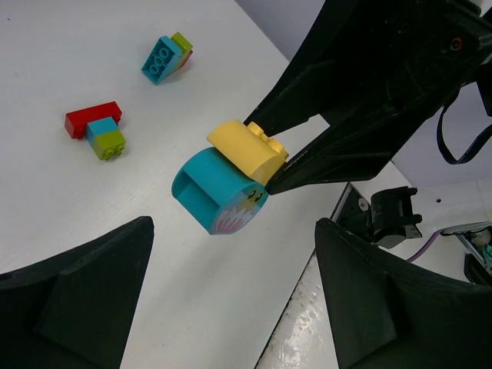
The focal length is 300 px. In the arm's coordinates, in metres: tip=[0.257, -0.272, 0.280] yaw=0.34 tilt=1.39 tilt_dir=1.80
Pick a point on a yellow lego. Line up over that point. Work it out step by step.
Yellow lego: at (258, 155)
Going straight down, the gripper lands at: (221, 229)
Error right in the picture ~ 0.001 m
Error up in the picture ~ 0.028 m
Picture right, in the arm's axes = (cos(yaw), sin(yaw)) = (cos(0.34), sin(0.34)) = (0.943, 0.333)
Picture up, in the arm's axes = (-sin(yaw), cos(yaw)) = (-0.333, 0.943)
Move = error right * picture right + error up * picture up = 0.001 * (0.943, 0.333) + 0.028 * (-0.333, 0.943) = (-0.008, 0.027) m
Target = tip + move = (0.257, -0.272) + (-0.008, 0.027) = (0.249, -0.245) m
Distance to move = sqrt((-0.008)**2 + 0.027**2) = 0.028 m
Lined up before moving (within 0.02 m)? 0.028 >= 0.02, so no
